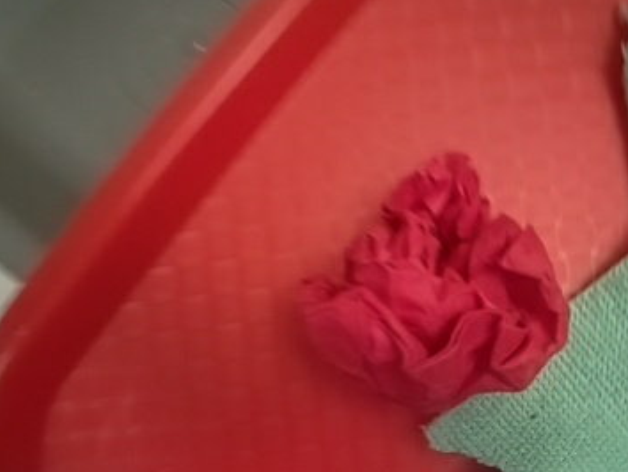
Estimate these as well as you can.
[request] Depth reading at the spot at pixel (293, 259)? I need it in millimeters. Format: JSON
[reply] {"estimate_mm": 160}
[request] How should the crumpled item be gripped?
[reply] Pinch it gently from opposite sides, since it looks soft and easily squashed.
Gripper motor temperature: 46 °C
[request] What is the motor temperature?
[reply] 46 °C
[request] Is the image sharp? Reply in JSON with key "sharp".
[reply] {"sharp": false}
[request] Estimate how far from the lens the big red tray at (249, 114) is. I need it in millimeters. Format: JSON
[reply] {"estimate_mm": 160}
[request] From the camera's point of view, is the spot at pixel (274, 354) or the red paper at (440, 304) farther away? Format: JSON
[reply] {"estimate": "spot at pixel (274, 354)"}
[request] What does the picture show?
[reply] A crumpled red paper-like wad sits on a red textured tray, next to a piece of light green textured material.
